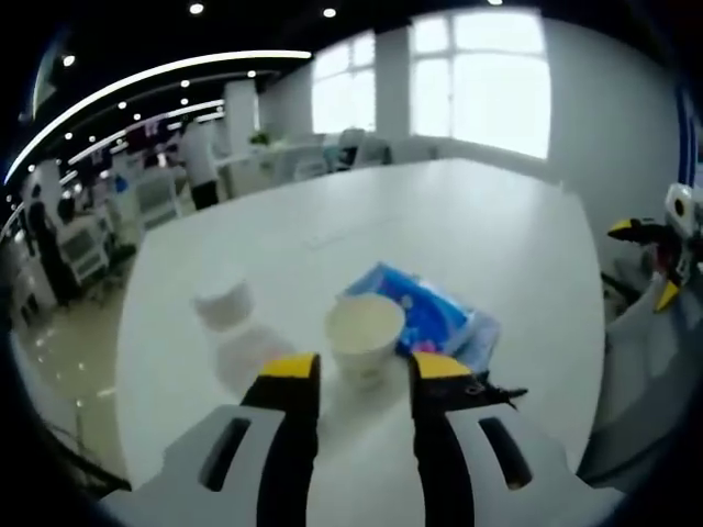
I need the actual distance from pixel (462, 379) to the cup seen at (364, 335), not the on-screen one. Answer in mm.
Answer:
My estimate is 115 millimeters.
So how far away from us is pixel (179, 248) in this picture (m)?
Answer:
Close to 0.490 meters.
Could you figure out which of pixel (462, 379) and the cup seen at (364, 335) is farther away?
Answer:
The cup seen at (364, 335), by depth.
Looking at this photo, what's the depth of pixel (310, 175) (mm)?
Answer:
Approximately 2396 millimeters.
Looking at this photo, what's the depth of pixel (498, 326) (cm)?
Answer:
Somewhere near 26.2 centimeters.
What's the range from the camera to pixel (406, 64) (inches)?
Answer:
I'd say 87.9 inches.
